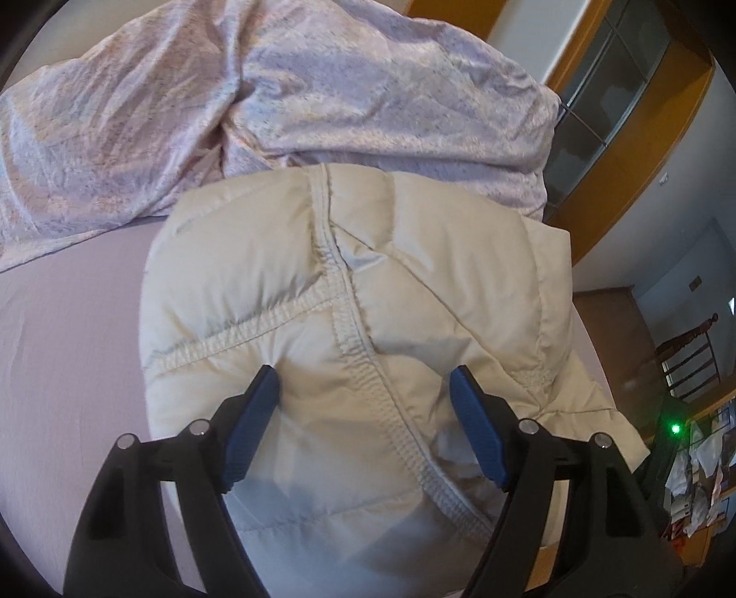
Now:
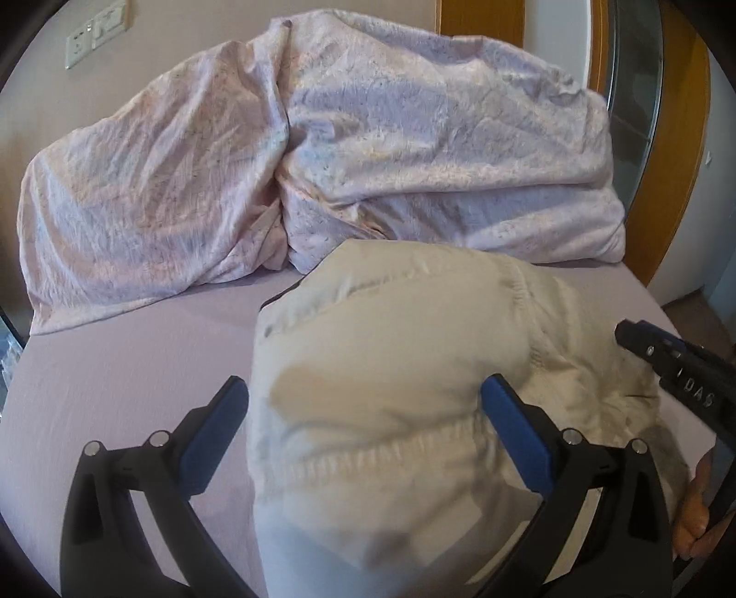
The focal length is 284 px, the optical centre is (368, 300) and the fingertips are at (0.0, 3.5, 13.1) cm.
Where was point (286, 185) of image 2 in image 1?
[229, 133]
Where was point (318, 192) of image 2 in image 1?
[255, 141]
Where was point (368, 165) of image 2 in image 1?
[303, 123]
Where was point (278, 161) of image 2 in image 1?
[225, 111]
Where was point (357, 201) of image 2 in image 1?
[287, 153]
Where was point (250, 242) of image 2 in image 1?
[191, 181]
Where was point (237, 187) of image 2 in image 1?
[186, 131]
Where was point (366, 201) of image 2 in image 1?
[295, 154]
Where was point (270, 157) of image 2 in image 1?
[219, 106]
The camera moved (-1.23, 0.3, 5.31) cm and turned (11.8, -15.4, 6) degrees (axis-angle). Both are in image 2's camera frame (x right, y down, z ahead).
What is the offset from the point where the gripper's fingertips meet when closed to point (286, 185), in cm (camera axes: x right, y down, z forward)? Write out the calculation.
Match in image 1: (229, 133)
Lens distortion: too large to triangulate
Depth by eye: about 29.4 cm
Right of the camera: about -9.4 cm
Down from the camera: about -13.0 cm
Offset = (right, down, depth) - fingertips = (-9.4, -13.0, 29.4) - (0.0, 3.5, 13.1) = (-9.4, -16.5, 16.3) cm
Would the fingertips close on that exact spot? no
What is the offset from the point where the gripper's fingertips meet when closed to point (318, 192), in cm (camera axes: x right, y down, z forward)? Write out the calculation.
Match in image 1: (255, 141)
Lens distortion: too large to triangulate
Depth by eye: about 29.4 cm
Right of the camera: about -5.6 cm
Down from the camera: about -12.0 cm
Offset = (right, down, depth) - fingertips = (-5.6, -12.0, 29.4) - (0.0, 3.5, 13.1) = (-5.6, -15.5, 16.3) cm
Would the fingertips close on that exact spot? no
